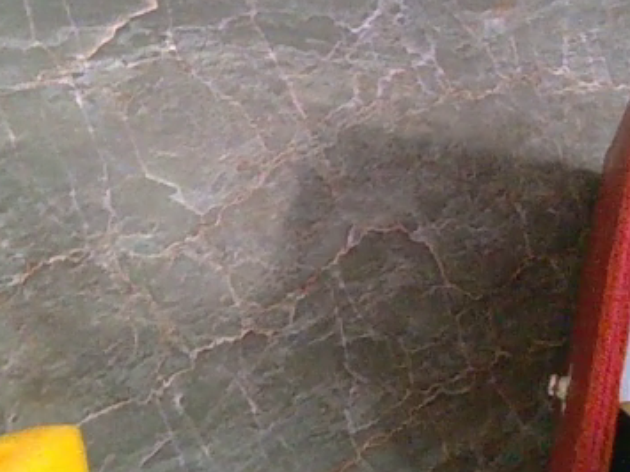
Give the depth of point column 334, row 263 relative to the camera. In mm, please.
about 137 mm
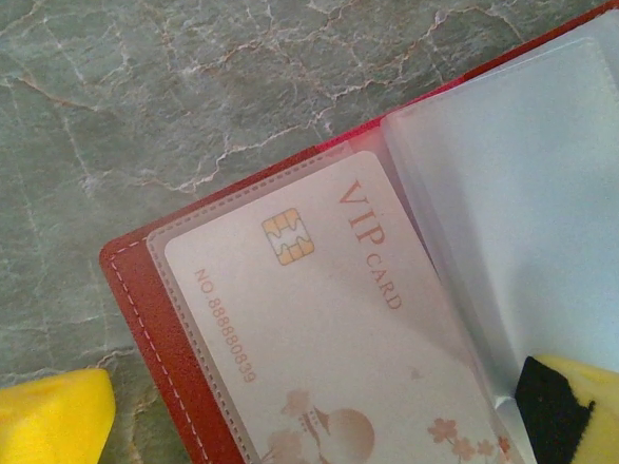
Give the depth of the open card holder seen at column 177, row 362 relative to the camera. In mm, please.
about 99 mm
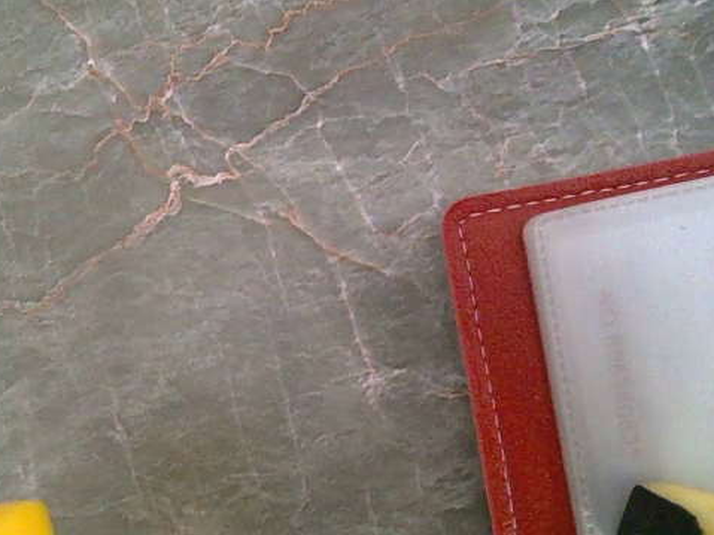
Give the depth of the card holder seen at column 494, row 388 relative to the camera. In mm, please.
about 99 mm
